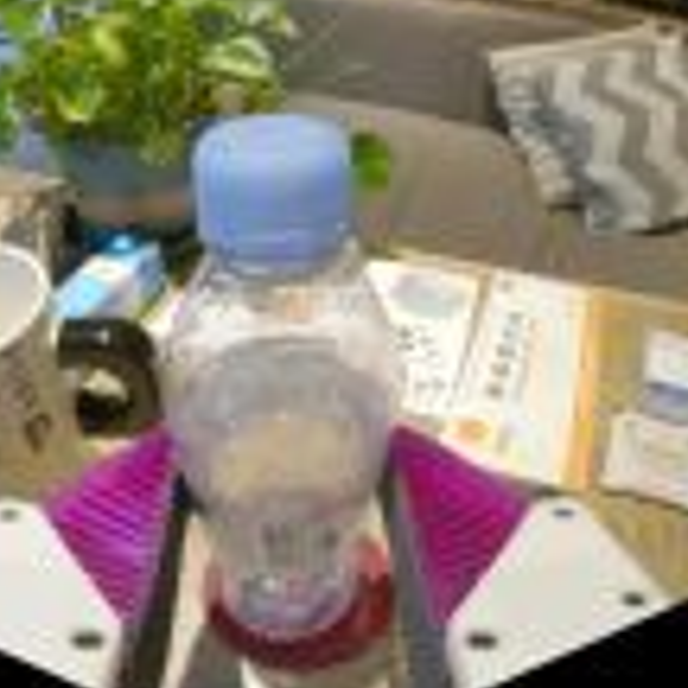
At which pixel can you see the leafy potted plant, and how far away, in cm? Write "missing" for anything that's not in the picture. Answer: (x=124, y=54), 30.6 cm
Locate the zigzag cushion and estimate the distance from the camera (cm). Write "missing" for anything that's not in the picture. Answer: (x=640, y=130), 87.8 cm
